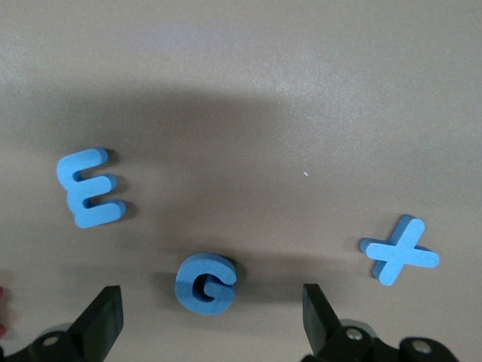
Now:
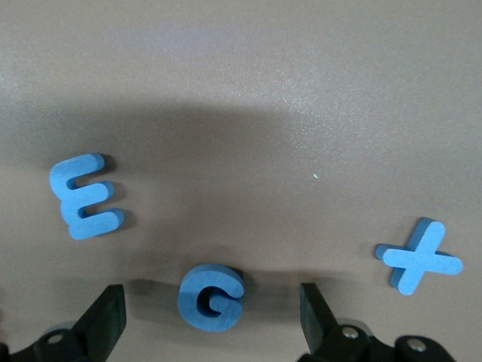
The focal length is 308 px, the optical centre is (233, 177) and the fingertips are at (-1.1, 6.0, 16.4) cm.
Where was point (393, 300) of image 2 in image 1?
[374, 290]
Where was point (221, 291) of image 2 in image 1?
[215, 278]
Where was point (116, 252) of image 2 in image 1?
[118, 240]
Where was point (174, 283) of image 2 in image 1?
[172, 270]
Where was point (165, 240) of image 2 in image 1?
[163, 230]
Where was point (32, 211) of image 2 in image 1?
[40, 200]
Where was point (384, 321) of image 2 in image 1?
[365, 309]
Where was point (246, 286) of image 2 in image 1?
[238, 274]
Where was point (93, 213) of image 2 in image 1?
[97, 204]
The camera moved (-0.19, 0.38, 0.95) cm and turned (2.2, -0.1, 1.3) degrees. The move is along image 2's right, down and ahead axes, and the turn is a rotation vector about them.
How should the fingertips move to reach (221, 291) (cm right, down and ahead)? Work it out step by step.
In image 1: (215, 278)
Lens distortion: small
Corrected for the turn = (215, 278) rotated by (-2.2, 0.1, -1.3) degrees = (218, 292)
Parallax in x = 218 - 221 = -3 px, too small to triangulate
Depth ≈ 14.8 cm
Right of the camera = (x - centre x) × depth / focal length = (221 - 233) × 14.8 / 308 = -0.6 cm
Down from the camera = (y - centre y) × depth / focal length = (291 - 177) × 14.8 / 308 = 5.5 cm
From the fingertips = (right, down, depth) - fingertips = (-0.6, 5.5, 14.8) - (-1.1, 6.0, 16.4) = (0.5, -0.5, -1.6) cm
Between the fingers? yes
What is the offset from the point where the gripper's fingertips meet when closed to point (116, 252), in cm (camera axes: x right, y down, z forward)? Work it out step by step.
In image 1: (118, 240)
Lens distortion: small
Corrected for the turn = (118, 240) rotated by (-2.2, 0.1, -1.3) degrees = (119, 255)
Parallax in x = 119 - 116 = 3 px, too small to triangulate
Depth ≈ 14.8 cm
Right of the camera = (x - centre x) × depth / focal length = (116 - 233) × 14.8 / 308 = -5.6 cm
Down from the camera = (y - centre y) × depth / focal length = (252 - 177) × 14.8 / 308 = 3.6 cm
From the fingertips = (right, down, depth) - fingertips = (-5.6, 3.6, 14.8) - (-1.1, 6.0, 16.4) = (-4.5, -2.4, -1.6) cm
Between the fingers? no
